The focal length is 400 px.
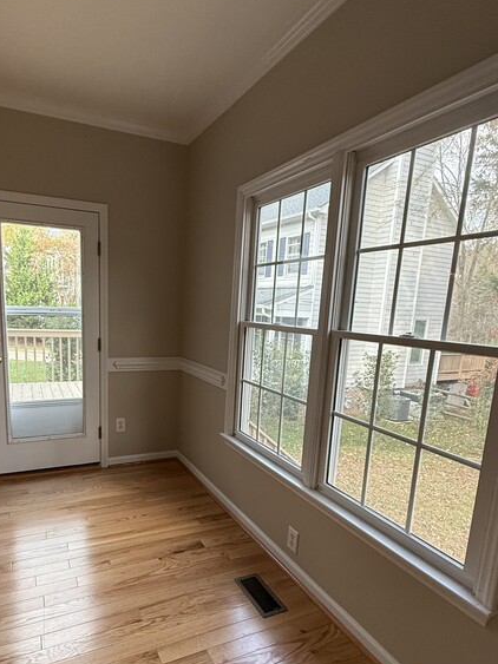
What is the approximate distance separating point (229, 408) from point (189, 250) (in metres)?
1.40

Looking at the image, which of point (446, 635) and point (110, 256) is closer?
point (446, 635)

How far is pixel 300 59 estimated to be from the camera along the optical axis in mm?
2119

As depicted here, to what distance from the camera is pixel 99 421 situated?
10.2ft

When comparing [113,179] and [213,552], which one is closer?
[213,552]

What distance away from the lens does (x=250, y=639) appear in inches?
60.2

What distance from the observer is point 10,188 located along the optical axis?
2716mm

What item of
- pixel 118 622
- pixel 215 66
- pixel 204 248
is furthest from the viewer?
pixel 204 248

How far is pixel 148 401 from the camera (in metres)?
3.34

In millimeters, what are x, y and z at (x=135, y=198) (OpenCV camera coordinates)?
(-912, -1014, 3192)

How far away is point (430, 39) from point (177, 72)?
154cm

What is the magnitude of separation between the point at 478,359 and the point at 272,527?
1.41 meters

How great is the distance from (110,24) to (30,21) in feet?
1.32

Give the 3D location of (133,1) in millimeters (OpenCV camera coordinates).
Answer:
(-547, -1488, 1984)

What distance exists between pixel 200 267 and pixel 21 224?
130cm

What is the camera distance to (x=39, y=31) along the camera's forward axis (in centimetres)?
215

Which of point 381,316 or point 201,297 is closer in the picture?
point 381,316

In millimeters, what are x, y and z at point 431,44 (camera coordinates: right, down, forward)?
(574, -917, 1518)

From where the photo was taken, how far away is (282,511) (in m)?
2.06

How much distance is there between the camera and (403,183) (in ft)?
5.40

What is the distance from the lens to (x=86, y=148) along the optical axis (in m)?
2.99

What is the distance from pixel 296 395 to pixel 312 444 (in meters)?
0.28

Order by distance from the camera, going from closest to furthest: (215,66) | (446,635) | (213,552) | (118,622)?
1. (446,635)
2. (118,622)
3. (213,552)
4. (215,66)
